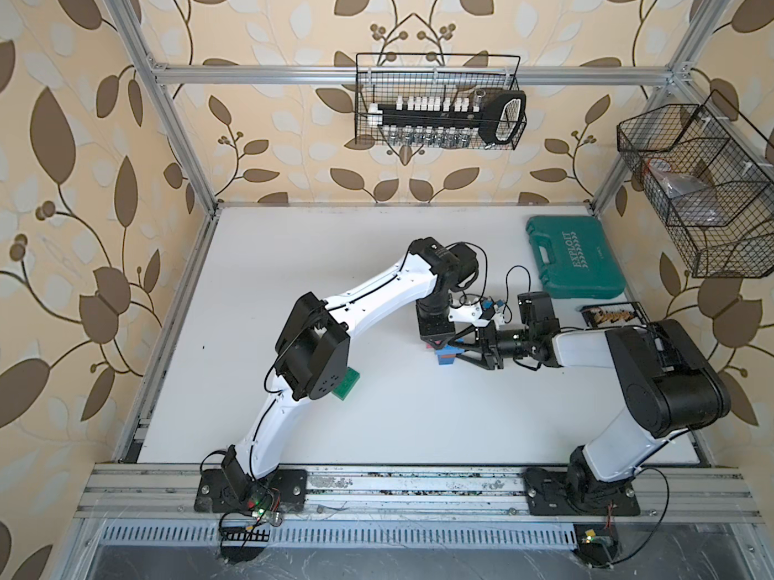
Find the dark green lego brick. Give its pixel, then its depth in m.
(350, 378), 0.882 m
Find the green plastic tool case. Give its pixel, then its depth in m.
(575, 258), 1.036 m
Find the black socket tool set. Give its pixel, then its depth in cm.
(488, 117), 84.8 cm
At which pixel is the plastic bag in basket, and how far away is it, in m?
(690, 200), 0.710 m
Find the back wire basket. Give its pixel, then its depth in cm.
(380, 78), 92.6 cm
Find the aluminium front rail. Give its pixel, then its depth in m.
(103, 494), 0.765 m
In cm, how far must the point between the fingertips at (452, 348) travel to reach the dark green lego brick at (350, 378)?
23.0
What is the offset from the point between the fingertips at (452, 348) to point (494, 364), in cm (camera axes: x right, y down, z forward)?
7.9, 2.3, -4.2
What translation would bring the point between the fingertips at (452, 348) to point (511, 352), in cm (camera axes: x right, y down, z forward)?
10.8, -0.8, -6.7
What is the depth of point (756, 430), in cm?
74.6
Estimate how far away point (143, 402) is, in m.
0.915
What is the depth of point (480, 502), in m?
0.745
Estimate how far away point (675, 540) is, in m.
0.707
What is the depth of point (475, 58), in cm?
91.8
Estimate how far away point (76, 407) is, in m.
0.744
